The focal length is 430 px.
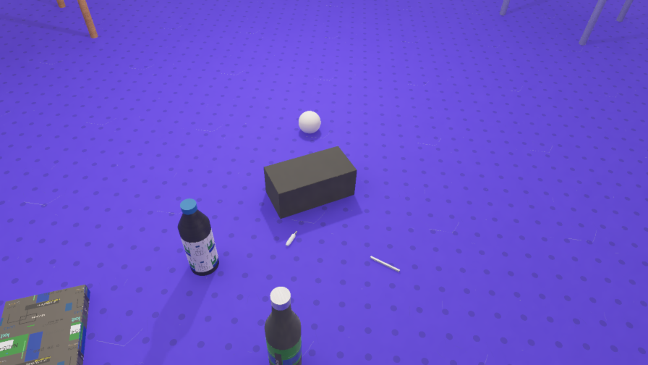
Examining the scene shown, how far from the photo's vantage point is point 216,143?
1257 millimetres

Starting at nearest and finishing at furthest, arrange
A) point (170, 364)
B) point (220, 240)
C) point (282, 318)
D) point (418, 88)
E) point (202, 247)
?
1. point (282, 318)
2. point (170, 364)
3. point (202, 247)
4. point (220, 240)
5. point (418, 88)

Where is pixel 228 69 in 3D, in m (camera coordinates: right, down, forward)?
(-0.348, -0.414, 1.565)

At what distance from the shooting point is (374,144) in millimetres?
1273

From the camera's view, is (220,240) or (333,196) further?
(333,196)

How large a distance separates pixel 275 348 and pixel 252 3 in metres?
1.728

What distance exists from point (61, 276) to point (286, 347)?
553 millimetres

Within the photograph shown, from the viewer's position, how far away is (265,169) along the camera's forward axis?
1.050 metres

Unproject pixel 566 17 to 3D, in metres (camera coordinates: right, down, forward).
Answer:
(1.132, -0.771, 1.997)

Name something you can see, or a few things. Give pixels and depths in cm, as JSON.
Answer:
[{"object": "bottle", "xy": [283, 330], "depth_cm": 67.0}, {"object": "ball", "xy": [309, 122], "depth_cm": 125.4}, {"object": "box", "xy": [309, 181], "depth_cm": 102.3}]

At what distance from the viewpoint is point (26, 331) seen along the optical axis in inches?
31.42

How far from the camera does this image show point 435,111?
140.8 centimetres

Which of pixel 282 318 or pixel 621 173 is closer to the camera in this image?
pixel 282 318

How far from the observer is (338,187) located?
107.1 centimetres

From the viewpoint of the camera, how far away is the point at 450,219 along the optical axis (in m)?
1.067

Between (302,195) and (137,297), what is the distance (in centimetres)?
41.8

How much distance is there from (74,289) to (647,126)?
167.8cm

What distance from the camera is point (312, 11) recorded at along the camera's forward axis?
196.2 centimetres
